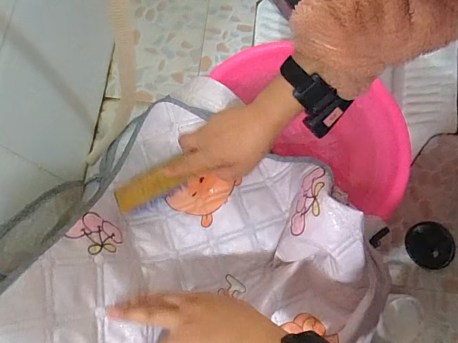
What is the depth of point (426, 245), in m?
0.655
